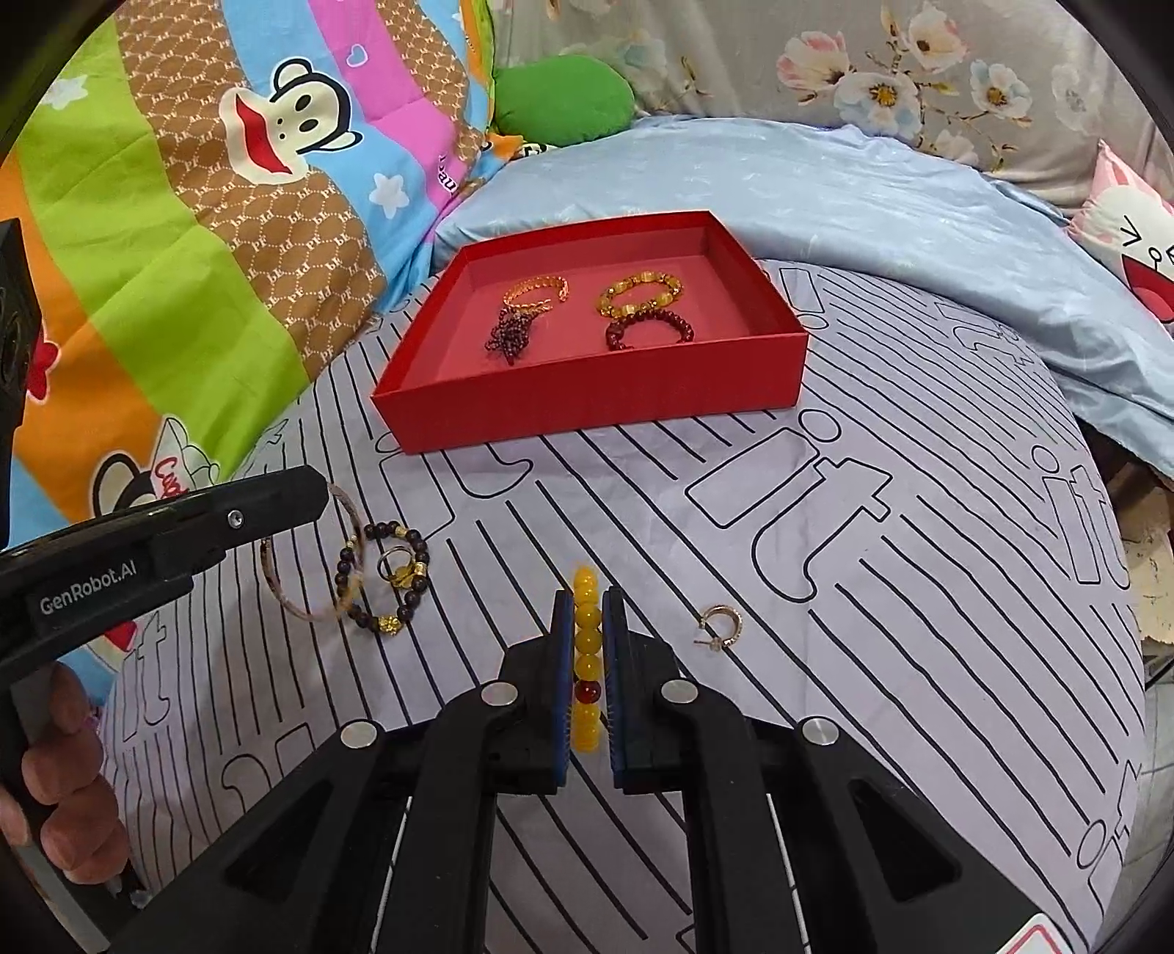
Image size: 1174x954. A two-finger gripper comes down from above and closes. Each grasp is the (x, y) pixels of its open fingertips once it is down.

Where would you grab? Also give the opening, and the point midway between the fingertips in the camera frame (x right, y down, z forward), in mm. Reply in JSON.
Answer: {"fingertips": [[478, 347], [545, 336]], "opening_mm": 54, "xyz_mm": [-59, -114, 326]}

